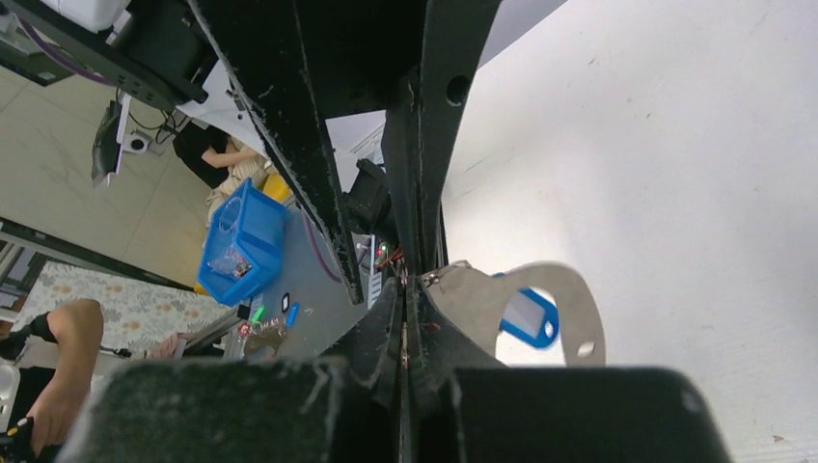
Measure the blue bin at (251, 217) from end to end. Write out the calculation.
True size: about 25.5 cm
Endpoints: (230, 304), (259, 191)
Apparent size = sqrt((259 - 230)^2 + (304 - 191)^2) = 117 px
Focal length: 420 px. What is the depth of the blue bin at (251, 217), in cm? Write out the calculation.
Distance from the camera = focal length * true size / apparent size = 420 * 25.5 / 117 = 91.5 cm
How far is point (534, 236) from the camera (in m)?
0.461
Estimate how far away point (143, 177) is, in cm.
265.2
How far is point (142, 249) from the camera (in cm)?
248.2
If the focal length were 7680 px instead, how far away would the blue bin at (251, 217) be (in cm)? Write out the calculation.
Distance from the camera = focal length * true size / apparent size = 7680 * 25.5 / 117 = 1673.8 cm
